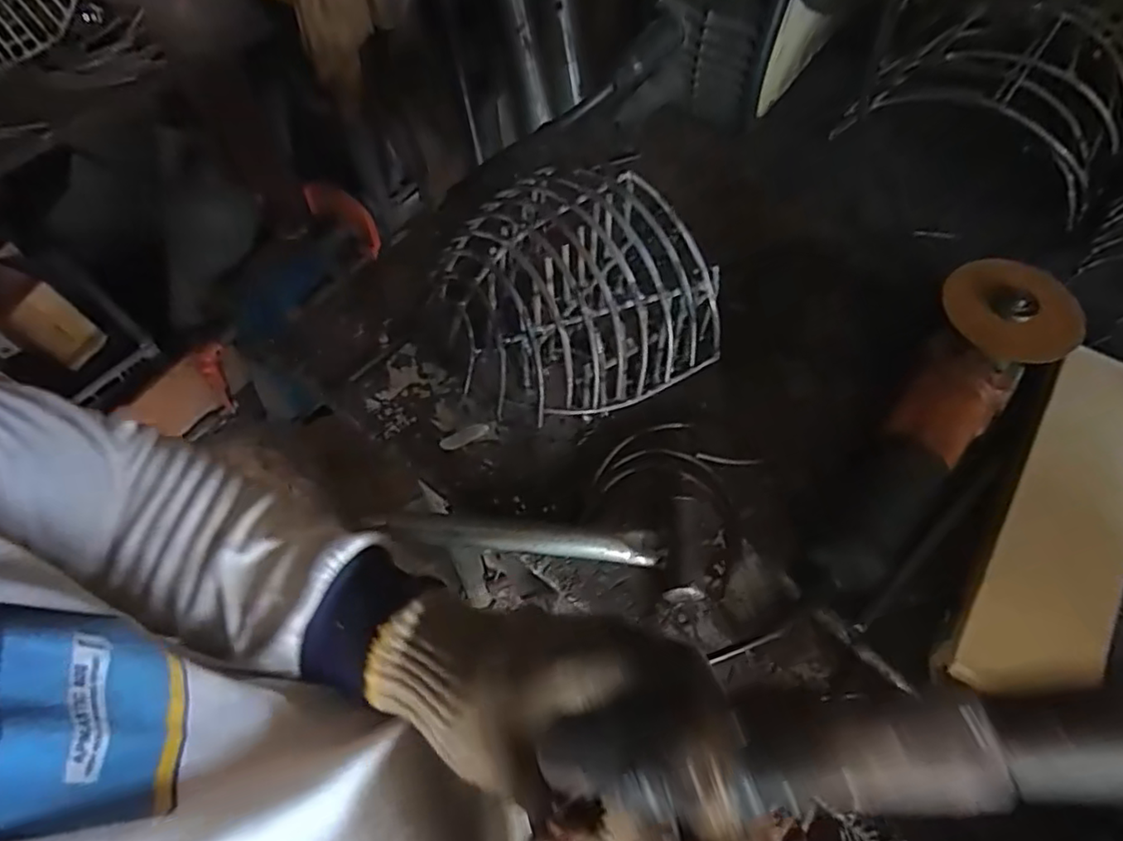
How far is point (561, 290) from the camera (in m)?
0.435
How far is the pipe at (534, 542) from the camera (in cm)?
44.4
